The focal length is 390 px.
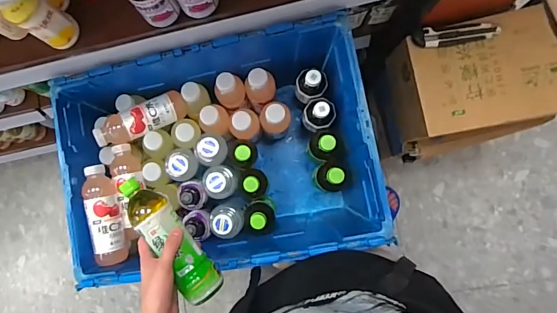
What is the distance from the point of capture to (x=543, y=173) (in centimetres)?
139.4

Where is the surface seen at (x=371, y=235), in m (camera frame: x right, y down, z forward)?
(0.151, 0.132, 0.688)

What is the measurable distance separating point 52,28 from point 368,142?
1.912 feet

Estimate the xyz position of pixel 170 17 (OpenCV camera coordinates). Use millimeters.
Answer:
(-195, -248, 672)

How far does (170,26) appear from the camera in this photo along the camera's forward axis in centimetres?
68.1

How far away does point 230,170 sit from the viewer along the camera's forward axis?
2.704 ft

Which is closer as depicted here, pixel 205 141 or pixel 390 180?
pixel 205 141

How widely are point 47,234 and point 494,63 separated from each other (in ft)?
5.136

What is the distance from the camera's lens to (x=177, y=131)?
0.795 m

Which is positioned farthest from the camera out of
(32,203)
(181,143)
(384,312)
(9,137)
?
(32,203)

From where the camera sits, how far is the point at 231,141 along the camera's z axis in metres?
0.865

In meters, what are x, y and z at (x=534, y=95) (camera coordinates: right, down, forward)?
(0.477, -0.118, 0.821)

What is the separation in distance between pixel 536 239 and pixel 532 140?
0.319 m

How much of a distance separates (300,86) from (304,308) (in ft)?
1.656

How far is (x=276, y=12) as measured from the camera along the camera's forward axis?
71.3 cm

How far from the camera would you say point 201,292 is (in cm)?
56.4

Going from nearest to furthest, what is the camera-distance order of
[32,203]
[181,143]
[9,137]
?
[181,143]
[9,137]
[32,203]

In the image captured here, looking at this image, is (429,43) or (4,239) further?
(4,239)

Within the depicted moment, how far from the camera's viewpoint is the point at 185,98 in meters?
0.815

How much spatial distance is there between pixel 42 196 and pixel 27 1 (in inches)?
45.64

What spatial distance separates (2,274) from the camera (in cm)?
146.1

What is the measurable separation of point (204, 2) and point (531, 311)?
1396 mm

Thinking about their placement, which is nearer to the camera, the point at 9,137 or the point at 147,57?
the point at 147,57
